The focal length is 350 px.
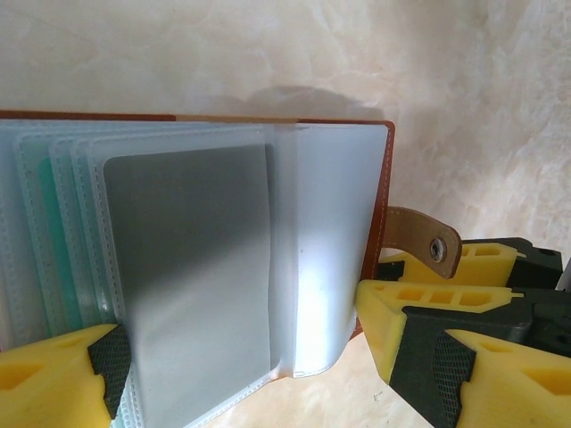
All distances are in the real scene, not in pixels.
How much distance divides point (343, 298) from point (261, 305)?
3.7 centimetres

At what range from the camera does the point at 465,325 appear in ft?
0.37

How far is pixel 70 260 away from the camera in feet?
0.28

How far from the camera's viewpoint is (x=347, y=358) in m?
0.18

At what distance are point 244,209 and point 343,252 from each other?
0.151 feet

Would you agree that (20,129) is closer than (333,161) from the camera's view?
Yes

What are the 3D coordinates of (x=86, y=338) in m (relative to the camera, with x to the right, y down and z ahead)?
(-0.045, 0.028, 0.081)

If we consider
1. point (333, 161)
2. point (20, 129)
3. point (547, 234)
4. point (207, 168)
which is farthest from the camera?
point (547, 234)

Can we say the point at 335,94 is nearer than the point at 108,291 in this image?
No

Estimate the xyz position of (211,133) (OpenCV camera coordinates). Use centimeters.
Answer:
(-1.9, -2.4, 10.0)

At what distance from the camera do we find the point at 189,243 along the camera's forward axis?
101mm

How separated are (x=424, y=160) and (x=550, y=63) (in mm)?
190

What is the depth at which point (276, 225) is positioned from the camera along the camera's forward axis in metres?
0.12

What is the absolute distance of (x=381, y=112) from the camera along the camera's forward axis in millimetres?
164

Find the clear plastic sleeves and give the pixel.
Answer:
(326,250)

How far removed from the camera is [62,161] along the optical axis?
0.08 meters

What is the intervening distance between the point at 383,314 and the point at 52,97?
0.13 meters

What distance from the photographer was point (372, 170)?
5.50 inches
